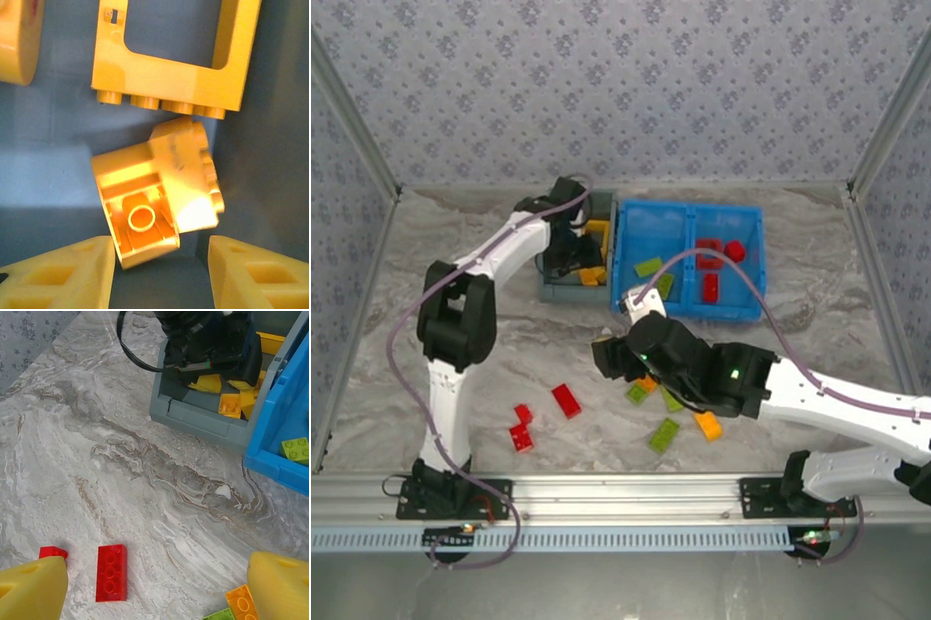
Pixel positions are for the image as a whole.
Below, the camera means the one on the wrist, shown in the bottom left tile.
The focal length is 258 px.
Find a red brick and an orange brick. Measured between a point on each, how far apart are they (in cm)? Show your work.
Red brick: at (111, 572), depth ≈ 30.7 cm
Orange brick: at (241, 603), depth ≈ 25.9 cm
Difference in the image plane ≈ 14.1 cm
Depth difference = 30.7 − 25.9 = 4.8 cm
Straight-line distance = √(difference in the image plane² + depth difference²) = √(14.1² + 4.8²) = 14.9 cm
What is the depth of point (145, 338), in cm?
54.4
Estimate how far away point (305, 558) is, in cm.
28.6
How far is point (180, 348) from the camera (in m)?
0.27
